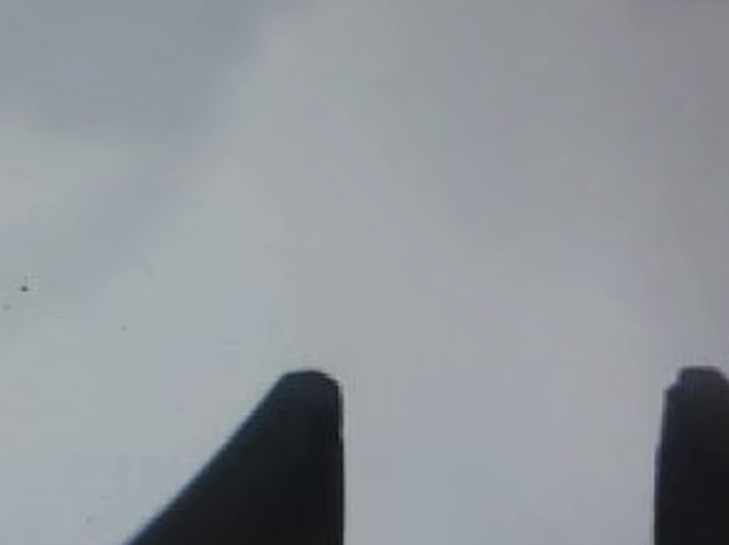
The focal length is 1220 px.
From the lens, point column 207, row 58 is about 24 cm away.
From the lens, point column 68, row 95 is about 24 cm away.
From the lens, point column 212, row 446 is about 26 cm away.
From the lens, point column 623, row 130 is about 25 cm away.
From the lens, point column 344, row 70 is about 24 cm away.
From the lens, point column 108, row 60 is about 24 cm away.
